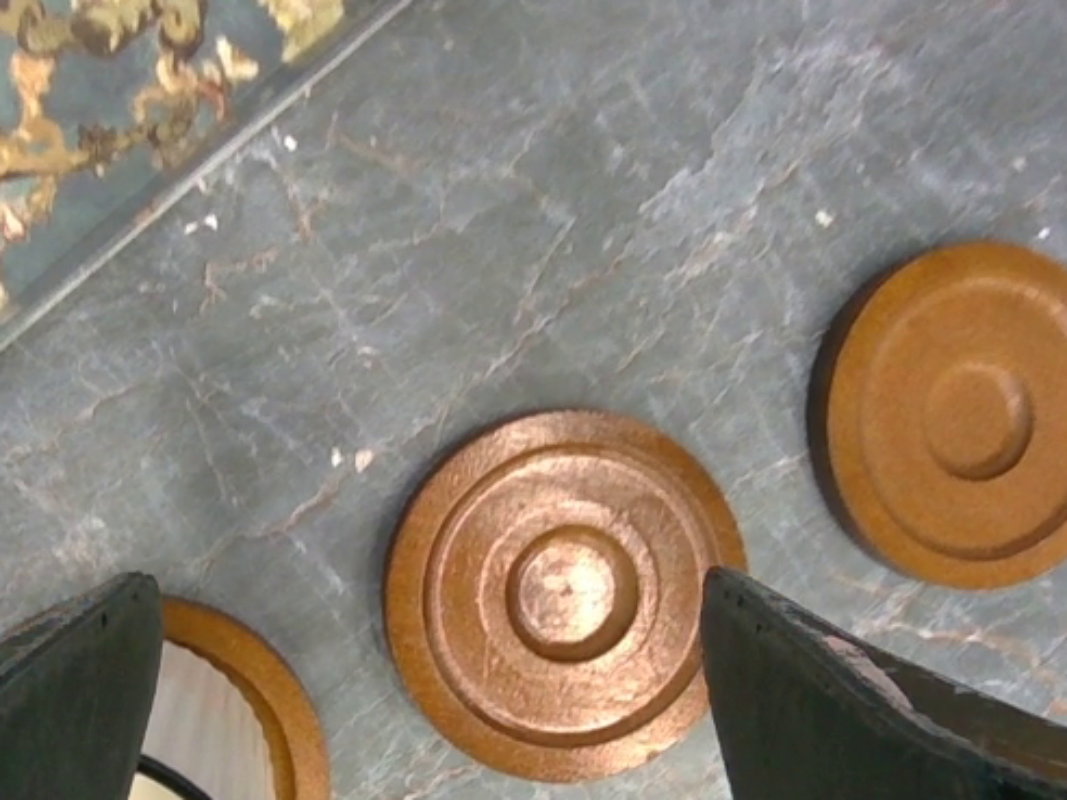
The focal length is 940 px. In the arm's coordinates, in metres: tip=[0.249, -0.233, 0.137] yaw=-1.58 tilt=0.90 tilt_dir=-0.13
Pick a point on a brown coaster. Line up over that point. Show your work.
Brown coaster: at (567, 532)
Where the gripper would land: (361, 542)
Error right in the image ≈ 0.060 m
Error up in the image ≈ 0.003 m
Image right, in the arm's axes = (cos(yaw), sin(yaw)) = (cos(-1.58), sin(-1.58)) = (-0.009, -1.000)
Image up, in the arm's axes = (-sin(yaw), cos(yaw)) = (1.000, -0.009)
Move = error right · image right + error up · image up = 0.060 · (-0.009, -1.000) + 0.003 · (1.000, -0.009) = (0.002, -0.060) m
Goal = tip + move = (0.249, -0.233) + (0.002, -0.060) = (0.251, -0.293) m
Length of the move = √(0.002² + (-0.060)²) = 0.060 m
Already lined up (within 0.02 m)? 0.060 ≥ 0.02, so no
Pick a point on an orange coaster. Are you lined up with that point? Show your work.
Orange coaster: at (968, 380)
Where the gripper would land: (361, 542)
Error right in the image ≈ 0.192 m
Error up in the image ≈ 0.050 m
Image right, in the arm's axes = (cos(yaw), sin(yaw)) = (cos(-1.58), sin(-1.58)) = (-0.009, -1.000)
Image up, in the arm's axes = (-sin(yaw), cos(yaw)) = (1.000, -0.009)
Move = error right · image right + error up · image up = 0.192 · (-0.009, -1.000) + 0.050 · (1.000, -0.009) = (0.048, -0.192) m
Goal = tip + move = (0.249, -0.233) + (0.048, -0.192) = (0.297, -0.425) m
Length of the move = √(0.048² + (-0.192)²) = 0.198 m
Lined up (within 0.02 m)? 0.198 ≥ 0.02, so no
